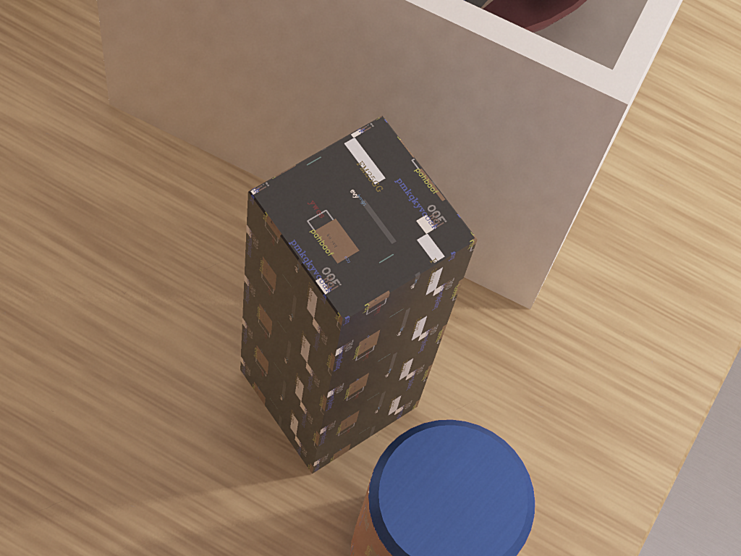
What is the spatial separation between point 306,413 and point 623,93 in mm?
215

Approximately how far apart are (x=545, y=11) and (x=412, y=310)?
0.295m

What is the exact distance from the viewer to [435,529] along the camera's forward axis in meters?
0.682

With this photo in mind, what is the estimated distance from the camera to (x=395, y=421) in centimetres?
81.6

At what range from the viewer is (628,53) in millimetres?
659

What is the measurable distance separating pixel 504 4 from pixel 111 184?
0.828ft

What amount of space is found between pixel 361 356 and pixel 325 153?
0.298 ft

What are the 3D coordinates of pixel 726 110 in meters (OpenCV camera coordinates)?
(0.206, -0.097, 0.911)

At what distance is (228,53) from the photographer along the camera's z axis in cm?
76.7

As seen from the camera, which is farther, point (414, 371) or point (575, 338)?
point (575, 338)

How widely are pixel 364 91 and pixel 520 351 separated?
0.182 m

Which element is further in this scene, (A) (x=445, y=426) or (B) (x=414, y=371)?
(B) (x=414, y=371)

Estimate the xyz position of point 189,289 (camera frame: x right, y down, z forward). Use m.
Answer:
(-0.096, 0.006, 0.836)

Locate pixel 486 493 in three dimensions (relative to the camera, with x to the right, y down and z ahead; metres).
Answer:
(0.051, 0.095, 0.690)

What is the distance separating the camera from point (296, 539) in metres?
0.786

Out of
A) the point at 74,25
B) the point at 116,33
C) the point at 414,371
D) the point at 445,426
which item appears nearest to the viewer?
the point at 445,426

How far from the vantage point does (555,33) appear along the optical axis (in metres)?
0.919

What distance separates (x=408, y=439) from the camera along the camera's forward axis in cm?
69.7

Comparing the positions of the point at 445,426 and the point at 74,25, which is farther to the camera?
the point at 74,25

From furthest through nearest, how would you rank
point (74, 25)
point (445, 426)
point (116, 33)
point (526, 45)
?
point (74, 25) > point (116, 33) > point (445, 426) > point (526, 45)

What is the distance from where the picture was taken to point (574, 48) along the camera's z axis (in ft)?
3.004

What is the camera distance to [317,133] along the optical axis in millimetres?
793

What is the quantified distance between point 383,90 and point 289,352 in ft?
0.425
